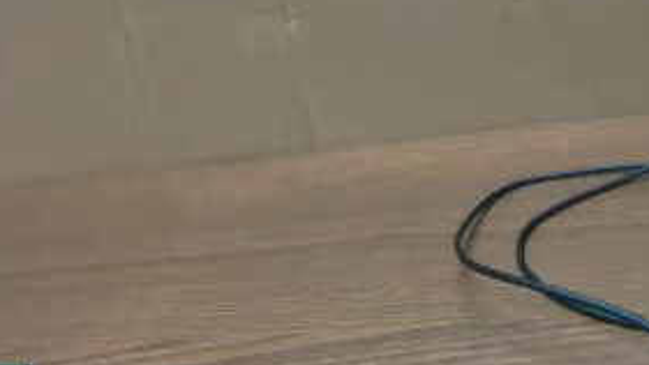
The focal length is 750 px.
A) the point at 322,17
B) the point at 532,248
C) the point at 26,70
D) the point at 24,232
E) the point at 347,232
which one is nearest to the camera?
the point at 532,248

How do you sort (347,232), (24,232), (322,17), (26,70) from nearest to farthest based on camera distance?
(347,232), (322,17), (24,232), (26,70)

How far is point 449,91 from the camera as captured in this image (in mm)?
604

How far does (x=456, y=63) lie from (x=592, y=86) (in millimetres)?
109

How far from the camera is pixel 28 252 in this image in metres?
0.605

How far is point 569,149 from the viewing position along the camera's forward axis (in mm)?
551

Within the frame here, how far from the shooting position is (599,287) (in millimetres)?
402

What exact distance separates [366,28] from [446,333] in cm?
28.5

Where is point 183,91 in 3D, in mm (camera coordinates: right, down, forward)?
(-120, -80, 658)

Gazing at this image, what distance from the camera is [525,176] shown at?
0.531 metres

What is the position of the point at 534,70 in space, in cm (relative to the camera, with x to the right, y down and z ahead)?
(16.7, -8.9, 58.0)

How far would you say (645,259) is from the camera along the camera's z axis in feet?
1.362

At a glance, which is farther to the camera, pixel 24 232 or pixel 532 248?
pixel 24 232

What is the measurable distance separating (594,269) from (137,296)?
292mm

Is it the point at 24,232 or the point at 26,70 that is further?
the point at 26,70

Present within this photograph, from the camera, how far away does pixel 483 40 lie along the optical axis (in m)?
0.579

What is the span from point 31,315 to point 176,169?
20.5cm

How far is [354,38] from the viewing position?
60.2 centimetres

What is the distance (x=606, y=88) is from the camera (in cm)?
57.3

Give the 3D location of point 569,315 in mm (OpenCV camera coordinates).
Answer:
(130, 70, 389)

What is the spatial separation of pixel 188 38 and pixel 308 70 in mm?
105

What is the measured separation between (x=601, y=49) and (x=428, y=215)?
19.5 cm
